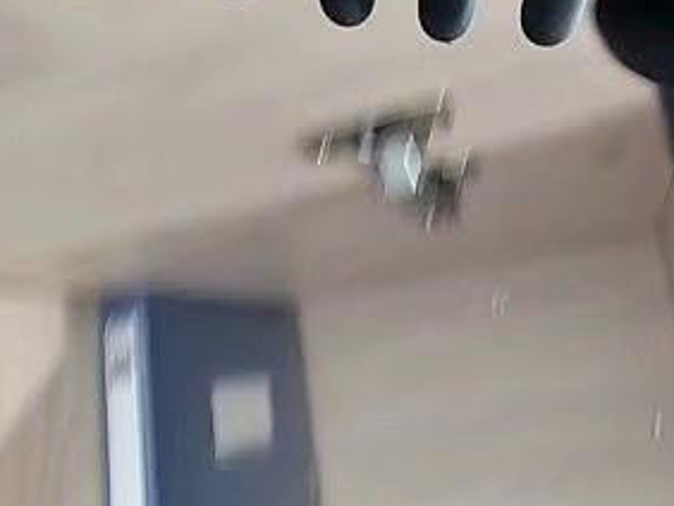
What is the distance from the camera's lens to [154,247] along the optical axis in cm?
37.2

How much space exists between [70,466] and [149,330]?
8.6cm

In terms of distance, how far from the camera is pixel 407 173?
0.29 m

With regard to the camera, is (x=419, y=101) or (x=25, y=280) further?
(x=25, y=280)

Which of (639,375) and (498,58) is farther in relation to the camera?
(639,375)

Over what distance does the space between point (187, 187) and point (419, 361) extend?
1.212 ft

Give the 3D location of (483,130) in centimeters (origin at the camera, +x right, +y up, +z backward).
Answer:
(5.4, 4.6, -27.4)

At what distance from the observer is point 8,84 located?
248 millimetres

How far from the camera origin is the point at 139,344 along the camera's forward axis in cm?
47.1

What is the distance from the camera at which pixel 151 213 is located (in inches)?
12.79

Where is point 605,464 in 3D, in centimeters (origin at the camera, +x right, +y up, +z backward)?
(20.4, -16.0, -57.0)

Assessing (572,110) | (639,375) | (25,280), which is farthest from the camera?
(639,375)

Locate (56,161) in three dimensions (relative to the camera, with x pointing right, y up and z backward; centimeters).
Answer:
(-10.5, 3.5, -28.8)

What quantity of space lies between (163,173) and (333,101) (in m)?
0.08

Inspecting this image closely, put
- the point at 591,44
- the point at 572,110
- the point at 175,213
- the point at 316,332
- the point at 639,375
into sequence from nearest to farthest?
the point at 591,44, the point at 572,110, the point at 175,213, the point at 639,375, the point at 316,332

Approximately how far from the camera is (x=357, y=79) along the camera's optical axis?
245mm

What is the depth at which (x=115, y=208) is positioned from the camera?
1.058 feet

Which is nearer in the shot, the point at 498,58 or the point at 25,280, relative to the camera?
the point at 498,58

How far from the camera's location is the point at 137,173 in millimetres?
297

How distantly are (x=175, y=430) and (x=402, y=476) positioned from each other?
226 millimetres

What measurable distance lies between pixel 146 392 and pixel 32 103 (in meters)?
0.25

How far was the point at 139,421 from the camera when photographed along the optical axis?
0.46m

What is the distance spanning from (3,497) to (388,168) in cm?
27.8
